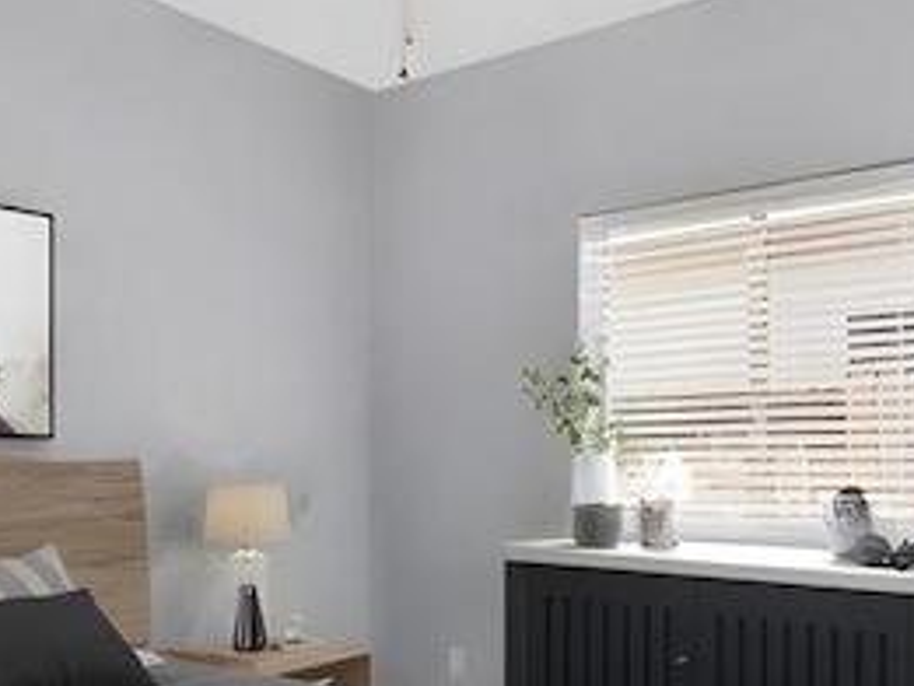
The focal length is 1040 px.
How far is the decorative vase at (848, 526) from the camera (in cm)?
302.5
